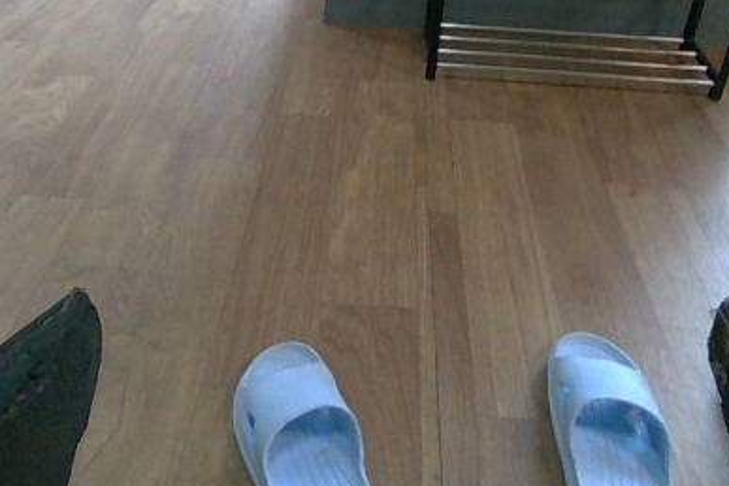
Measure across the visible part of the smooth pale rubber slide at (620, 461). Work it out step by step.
Physical size ≈ 9.1 cm
Endpoints: (564, 473), (669, 452)
Size in the image = √((669 - 564)² + (473 - 452)²) = 107 px
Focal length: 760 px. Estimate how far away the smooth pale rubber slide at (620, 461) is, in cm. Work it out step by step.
Depth = focal length × physical size / size in the image = 760 × 9.1 / 107 = 64.6 cm
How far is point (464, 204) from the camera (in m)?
0.96
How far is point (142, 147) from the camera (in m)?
1.07
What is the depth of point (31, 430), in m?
0.08
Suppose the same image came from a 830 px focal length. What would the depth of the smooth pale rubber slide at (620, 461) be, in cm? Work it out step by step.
Depth = focal length × physical size / size in the image = 830 × 9.1 / 107 = 70.6 cm
